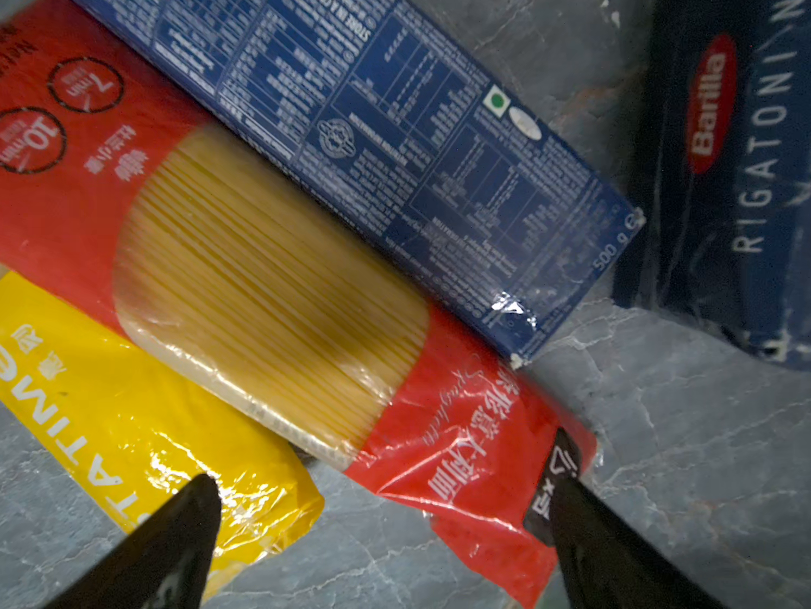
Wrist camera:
Question for the scene: gripper goes 90 mm ahead in its facing direction — is the red plastic spaghetti bag at 256,272 still beyond it? Answer yes or no.
Answer:
no
Quick one: in the hand's frame, is the red plastic spaghetti bag at 256,272 up or down from the tool line, and how far, in mm?
Answer:
31 up
Does the red plastic spaghetti bag at 256,272 lie on the left-hand or right-hand side of the gripper?
Answer:
left
